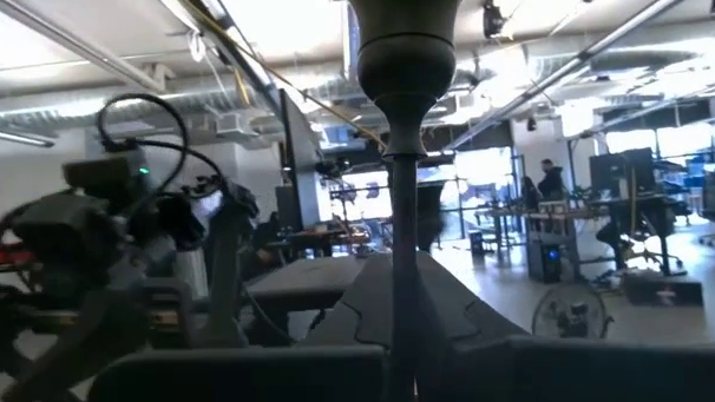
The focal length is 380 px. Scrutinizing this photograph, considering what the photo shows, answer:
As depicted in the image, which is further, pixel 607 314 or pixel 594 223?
pixel 594 223

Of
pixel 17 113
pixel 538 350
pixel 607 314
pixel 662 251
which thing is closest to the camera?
pixel 538 350

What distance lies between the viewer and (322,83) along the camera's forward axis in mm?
4380

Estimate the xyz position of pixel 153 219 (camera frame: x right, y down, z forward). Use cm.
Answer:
(-19.8, 1.8, 37.1)

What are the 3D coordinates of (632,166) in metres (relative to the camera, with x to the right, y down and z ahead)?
(2.653, -0.330, 3.630)

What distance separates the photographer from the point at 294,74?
4.379 metres

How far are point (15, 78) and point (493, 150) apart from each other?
550.1 centimetres

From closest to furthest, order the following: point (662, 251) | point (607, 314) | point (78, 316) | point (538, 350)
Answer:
point (538, 350) < point (78, 316) < point (607, 314) < point (662, 251)

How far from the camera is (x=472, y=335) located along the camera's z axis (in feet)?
0.201

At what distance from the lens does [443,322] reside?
66mm

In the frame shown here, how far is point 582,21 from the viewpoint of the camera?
12.905 feet

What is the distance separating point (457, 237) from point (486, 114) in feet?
5.507

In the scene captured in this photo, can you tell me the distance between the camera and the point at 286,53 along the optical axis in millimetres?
4101

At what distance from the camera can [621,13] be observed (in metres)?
3.795

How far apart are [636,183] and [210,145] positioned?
507.6cm

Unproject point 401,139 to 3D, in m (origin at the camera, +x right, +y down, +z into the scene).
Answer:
(0.011, -0.015, 0.093)

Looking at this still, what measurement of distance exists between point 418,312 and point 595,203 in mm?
4471

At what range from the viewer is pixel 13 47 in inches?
133.84

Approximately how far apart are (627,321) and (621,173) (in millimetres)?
1471

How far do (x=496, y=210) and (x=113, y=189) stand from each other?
203.65 inches

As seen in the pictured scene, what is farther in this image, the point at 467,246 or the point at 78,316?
the point at 467,246

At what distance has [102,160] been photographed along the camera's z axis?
0.335 meters

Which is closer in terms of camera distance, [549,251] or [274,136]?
[549,251]
